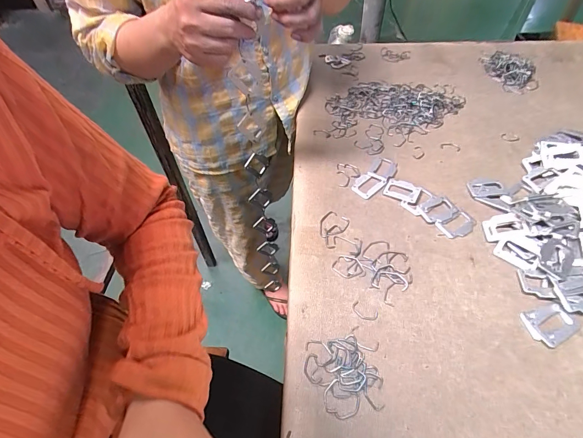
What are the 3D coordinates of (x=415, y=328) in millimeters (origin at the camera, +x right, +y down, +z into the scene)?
(144, 127, 403)

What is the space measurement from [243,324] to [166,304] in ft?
3.577

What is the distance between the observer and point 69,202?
0.811 feet

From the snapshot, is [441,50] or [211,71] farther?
[441,50]

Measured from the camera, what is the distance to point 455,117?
64.7 centimetres

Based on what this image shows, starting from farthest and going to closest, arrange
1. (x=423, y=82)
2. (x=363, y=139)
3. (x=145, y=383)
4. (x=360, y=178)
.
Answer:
(x=423, y=82), (x=363, y=139), (x=360, y=178), (x=145, y=383)

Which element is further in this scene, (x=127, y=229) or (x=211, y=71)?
(x=211, y=71)

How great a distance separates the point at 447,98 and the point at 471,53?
19.8 centimetres

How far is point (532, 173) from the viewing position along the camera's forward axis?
539mm

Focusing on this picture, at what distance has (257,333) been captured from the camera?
127.5 centimetres

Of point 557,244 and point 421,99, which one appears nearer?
point 557,244

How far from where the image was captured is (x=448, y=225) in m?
0.487

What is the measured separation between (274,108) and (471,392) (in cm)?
51.9

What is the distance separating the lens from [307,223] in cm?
49.7

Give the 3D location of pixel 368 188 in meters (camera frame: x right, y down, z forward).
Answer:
(0.118, -0.047, 0.534)

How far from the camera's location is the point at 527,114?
2.092 feet

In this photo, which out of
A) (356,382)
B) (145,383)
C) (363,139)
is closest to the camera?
(145,383)

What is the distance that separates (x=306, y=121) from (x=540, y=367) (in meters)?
0.493

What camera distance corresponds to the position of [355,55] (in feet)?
2.547

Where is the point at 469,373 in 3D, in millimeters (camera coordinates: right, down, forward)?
(191, 165, 371)

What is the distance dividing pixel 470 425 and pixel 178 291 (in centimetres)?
31.2

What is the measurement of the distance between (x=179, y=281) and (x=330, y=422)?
213mm

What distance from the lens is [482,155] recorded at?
1.895 ft
